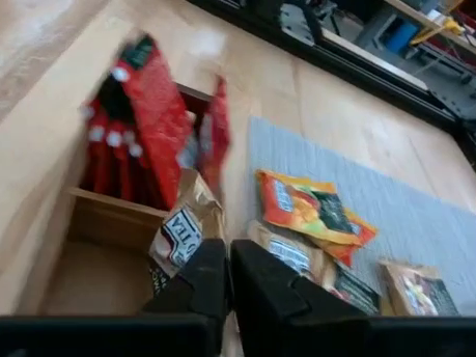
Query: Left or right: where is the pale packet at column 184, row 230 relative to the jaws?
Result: left
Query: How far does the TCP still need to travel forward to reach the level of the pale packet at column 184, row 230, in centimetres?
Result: 0.9
